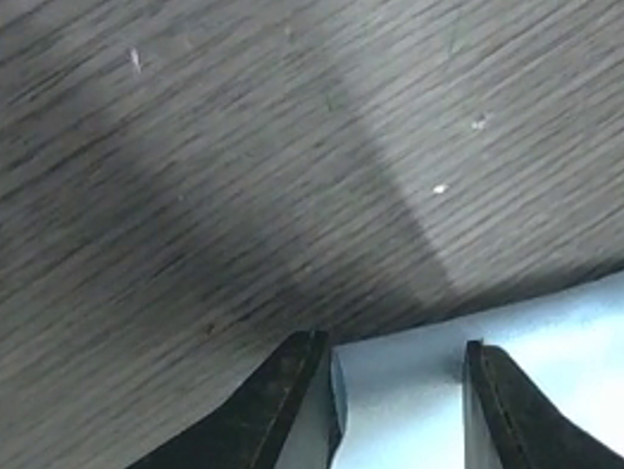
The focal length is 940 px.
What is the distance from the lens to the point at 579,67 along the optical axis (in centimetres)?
14.8

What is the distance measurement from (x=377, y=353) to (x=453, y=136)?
39mm

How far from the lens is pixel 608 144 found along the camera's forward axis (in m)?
0.155

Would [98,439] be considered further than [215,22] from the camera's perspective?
Yes

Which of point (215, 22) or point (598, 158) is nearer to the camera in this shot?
point (215, 22)

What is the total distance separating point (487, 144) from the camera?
14.9cm

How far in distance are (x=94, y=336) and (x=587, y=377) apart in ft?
0.287

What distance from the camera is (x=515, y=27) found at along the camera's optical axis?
0.142 m

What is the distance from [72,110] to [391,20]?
0.154 ft

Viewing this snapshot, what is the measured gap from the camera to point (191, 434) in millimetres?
102

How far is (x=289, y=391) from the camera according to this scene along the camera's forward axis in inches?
4.59

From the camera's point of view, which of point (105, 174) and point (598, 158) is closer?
point (105, 174)

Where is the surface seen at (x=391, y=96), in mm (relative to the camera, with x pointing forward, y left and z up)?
(141, -12, 21)

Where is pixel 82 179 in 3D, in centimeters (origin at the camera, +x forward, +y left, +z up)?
(13.5, 3.2, 0.8)

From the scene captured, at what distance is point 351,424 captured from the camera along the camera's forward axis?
0.160m

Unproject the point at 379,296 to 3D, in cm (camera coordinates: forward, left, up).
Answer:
(15.4, -1.1, -1.0)

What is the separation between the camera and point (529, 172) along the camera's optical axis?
0.153 metres

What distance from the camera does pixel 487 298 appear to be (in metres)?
0.160

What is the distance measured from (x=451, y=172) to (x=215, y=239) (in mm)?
39

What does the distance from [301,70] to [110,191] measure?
0.032m

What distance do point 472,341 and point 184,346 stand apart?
4.6 cm
